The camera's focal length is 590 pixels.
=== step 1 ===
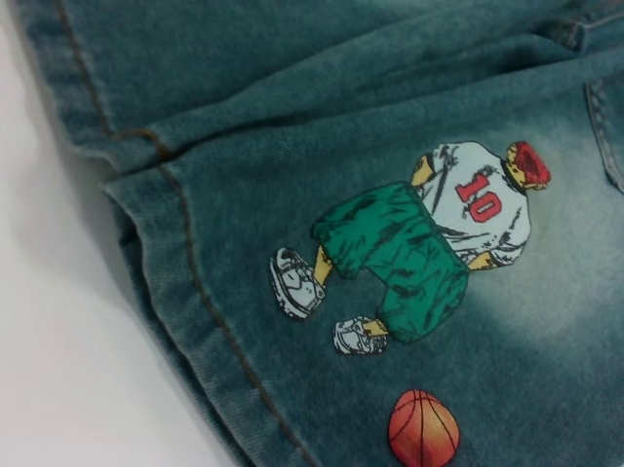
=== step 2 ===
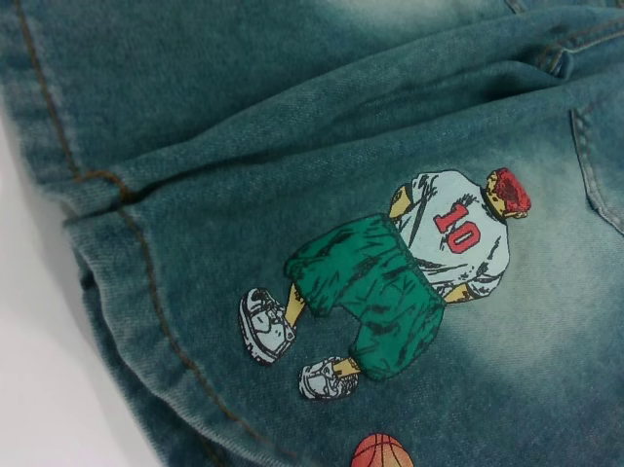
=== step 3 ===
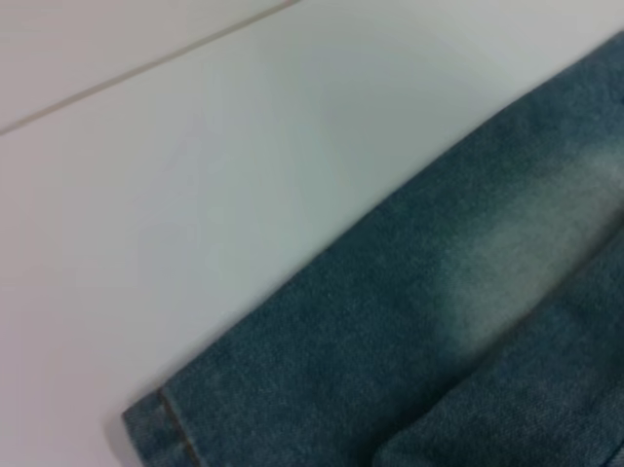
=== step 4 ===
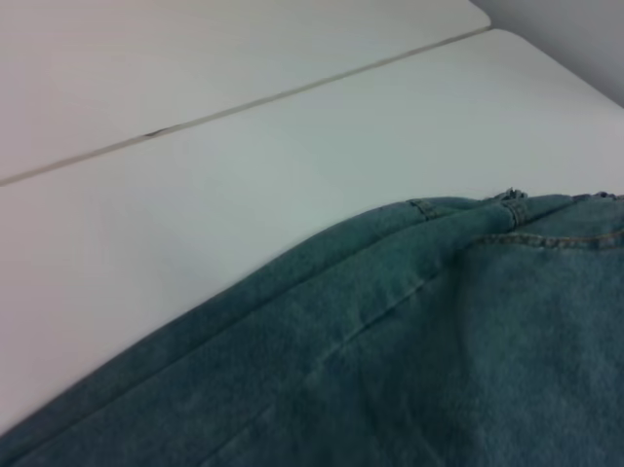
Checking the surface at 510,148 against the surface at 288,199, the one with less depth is the surface at 288,199.
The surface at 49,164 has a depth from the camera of 337mm.
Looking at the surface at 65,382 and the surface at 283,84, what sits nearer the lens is the surface at 65,382.
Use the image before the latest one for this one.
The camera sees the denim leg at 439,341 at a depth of 236mm.
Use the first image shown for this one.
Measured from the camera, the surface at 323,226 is 220mm away.
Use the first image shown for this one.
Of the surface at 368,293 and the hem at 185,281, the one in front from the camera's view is the hem at 185,281.
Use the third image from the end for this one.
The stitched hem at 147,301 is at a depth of 179mm.
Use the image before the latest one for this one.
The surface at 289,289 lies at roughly 240mm from the camera.
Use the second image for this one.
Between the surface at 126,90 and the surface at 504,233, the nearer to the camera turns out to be the surface at 126,90.
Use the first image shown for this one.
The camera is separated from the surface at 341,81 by 218mm.
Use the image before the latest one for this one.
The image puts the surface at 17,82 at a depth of 283mm.
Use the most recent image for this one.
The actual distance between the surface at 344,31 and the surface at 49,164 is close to 316mm.
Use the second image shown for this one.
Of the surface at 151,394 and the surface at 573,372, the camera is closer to the surface at 151,394.
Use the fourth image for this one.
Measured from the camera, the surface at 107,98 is 389mm away.
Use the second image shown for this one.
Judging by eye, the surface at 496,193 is 279mm from the camera.
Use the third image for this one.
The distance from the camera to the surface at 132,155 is 267mm.
